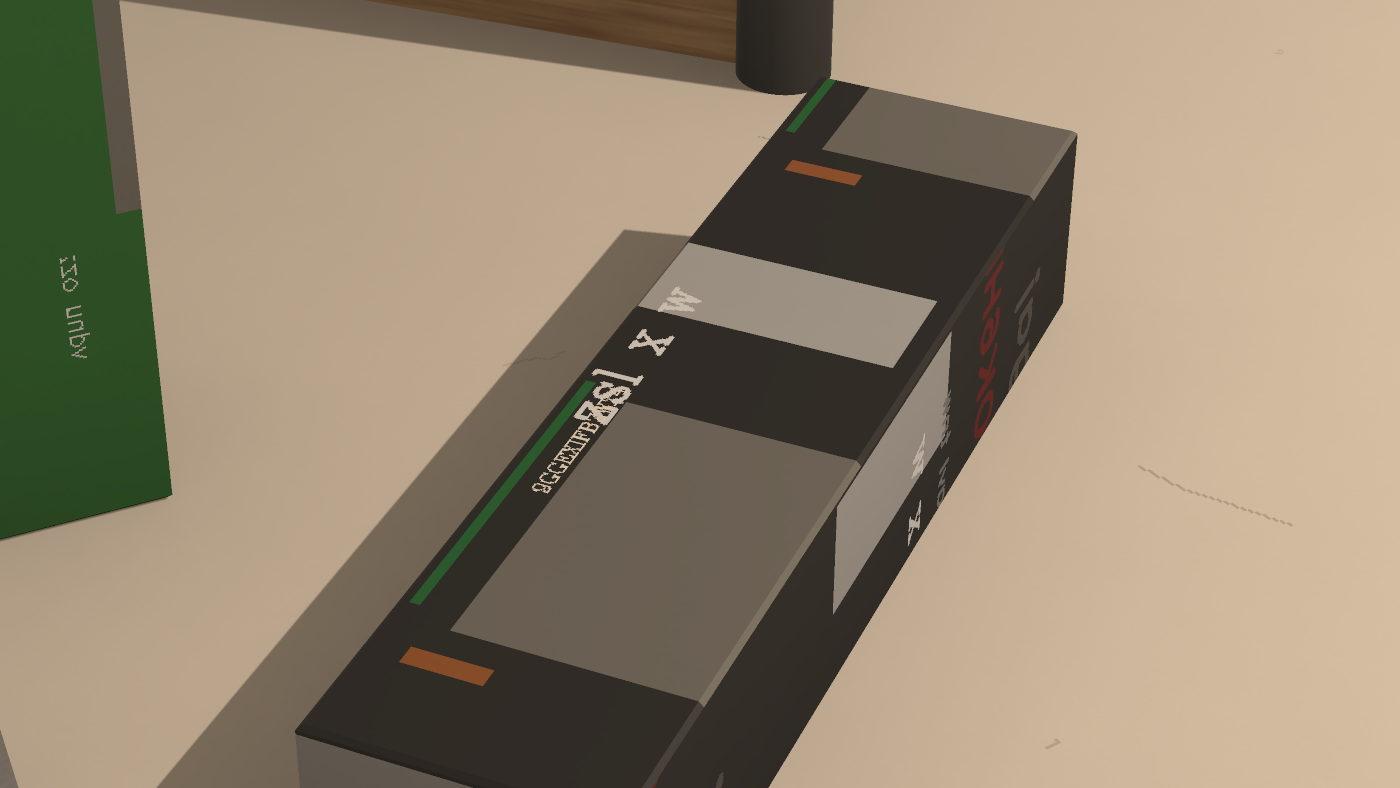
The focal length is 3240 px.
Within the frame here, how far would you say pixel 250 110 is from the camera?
635mm

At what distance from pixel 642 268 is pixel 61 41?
143 millimetres

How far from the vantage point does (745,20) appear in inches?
25.05

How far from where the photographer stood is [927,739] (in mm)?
484

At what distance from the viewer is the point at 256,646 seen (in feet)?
1.643

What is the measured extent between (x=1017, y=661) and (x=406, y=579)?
98 millimetres

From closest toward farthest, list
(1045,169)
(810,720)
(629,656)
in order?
(629,656) → (810,720) → (1045,169)

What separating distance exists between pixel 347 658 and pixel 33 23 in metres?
0.107

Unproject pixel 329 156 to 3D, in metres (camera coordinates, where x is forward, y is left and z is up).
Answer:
(0.621, 0.071, 0.046)

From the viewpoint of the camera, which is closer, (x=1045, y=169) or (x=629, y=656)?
(x=629, y=656)

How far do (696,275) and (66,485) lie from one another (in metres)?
0.107

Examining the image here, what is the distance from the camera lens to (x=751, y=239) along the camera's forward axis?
0.529 meters

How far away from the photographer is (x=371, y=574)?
51.6cm

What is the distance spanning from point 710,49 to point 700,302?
0.149m

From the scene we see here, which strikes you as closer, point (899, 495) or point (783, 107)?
point (899, 495)

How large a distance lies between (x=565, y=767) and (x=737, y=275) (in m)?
0.121

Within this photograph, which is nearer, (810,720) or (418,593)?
(418,593)

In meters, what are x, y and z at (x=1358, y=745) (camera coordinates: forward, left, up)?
(0.484, -0.098, -0.053)

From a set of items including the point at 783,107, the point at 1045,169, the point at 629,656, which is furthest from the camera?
the point at 783,107

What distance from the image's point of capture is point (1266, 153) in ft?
2.049

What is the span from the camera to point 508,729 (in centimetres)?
43.0

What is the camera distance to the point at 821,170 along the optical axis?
54.7cm

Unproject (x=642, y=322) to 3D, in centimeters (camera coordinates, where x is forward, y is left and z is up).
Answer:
(50.9, 0.9, 1.1)
